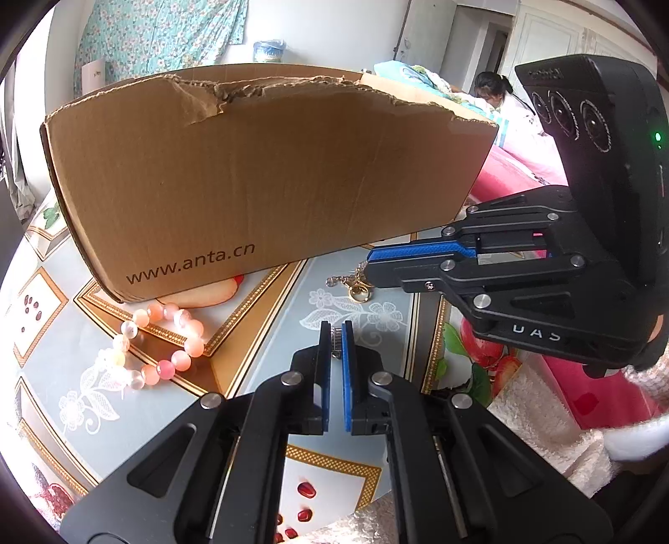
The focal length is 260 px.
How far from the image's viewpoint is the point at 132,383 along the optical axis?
0.284ft

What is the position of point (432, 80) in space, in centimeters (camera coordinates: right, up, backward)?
(39.0, 75.5, -78.7)

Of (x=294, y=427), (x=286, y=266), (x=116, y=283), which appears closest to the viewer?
(x=294, y=427)

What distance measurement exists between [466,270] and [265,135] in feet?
0.34

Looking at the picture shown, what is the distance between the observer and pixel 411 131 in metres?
0.13

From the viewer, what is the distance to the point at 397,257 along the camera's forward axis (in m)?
0.13

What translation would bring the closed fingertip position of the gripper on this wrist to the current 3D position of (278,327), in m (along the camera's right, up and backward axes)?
(-0.031, 0.002, -0.003)

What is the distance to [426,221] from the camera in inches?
8.56

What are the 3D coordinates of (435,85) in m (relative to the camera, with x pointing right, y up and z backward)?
(0.397, 0.727, -0.794)

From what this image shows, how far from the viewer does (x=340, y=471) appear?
8.5 centimetres

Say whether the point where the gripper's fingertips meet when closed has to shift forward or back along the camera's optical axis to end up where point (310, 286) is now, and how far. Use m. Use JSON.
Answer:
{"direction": "forward", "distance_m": 0.027}

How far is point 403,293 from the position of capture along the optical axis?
167 mm

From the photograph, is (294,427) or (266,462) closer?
(266,462)

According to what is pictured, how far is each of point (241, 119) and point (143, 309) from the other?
11.7cm

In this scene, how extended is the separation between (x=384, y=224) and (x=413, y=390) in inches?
5.37

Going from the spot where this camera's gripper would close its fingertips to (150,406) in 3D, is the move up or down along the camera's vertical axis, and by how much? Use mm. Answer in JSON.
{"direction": "down", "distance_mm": 32}

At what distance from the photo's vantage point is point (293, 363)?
0.308 ft

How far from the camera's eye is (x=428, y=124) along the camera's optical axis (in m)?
0.13

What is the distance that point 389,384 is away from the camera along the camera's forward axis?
3.02 inches

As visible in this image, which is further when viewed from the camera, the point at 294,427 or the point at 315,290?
the point at 315,290

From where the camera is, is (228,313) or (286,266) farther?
(286,266)

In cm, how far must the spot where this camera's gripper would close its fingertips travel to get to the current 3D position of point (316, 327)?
1.3

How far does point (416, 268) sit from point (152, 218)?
0.423 ft

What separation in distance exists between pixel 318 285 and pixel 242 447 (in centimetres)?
11.5

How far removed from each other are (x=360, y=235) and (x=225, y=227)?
0.318ft

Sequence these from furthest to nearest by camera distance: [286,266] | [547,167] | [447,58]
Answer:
[447,58]
[547,167]
[286,266]

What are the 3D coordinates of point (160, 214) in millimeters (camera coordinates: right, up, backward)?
(-80, 23, -95)
